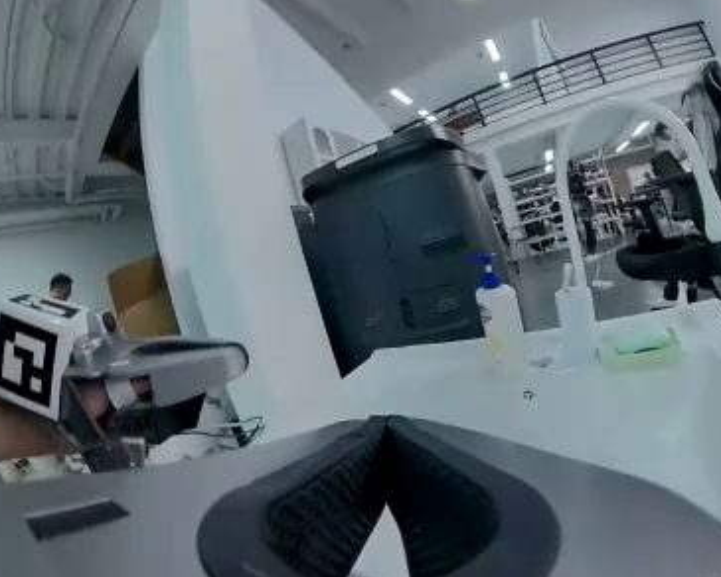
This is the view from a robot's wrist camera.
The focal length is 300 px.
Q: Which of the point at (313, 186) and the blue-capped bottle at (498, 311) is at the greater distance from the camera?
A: the point at (313, 186)
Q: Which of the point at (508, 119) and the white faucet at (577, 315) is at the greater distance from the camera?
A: the point at (508, 119)
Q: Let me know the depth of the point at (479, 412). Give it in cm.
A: 39.7 centimeters
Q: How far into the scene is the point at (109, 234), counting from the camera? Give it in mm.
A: 3244 millimeters
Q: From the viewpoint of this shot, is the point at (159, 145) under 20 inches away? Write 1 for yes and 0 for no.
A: 0
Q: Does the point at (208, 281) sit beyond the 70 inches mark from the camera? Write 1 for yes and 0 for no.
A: 0
